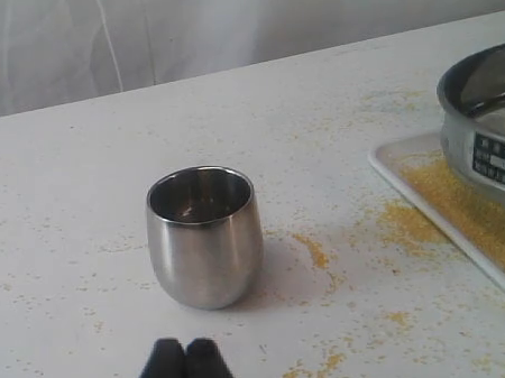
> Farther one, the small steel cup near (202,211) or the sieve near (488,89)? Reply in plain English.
Depth comparison of the small steel cup near (202,211) and the sieve near (488,89): the farther is the sieve.
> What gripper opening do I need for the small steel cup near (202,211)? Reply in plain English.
The real-world width of the small steel cup near (202,211) is close to 6.8 cm.
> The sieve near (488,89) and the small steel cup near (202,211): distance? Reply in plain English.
The estimated distance from the small steel cup near (202,211) to the sieve near (488,89) is 27.4 cm.
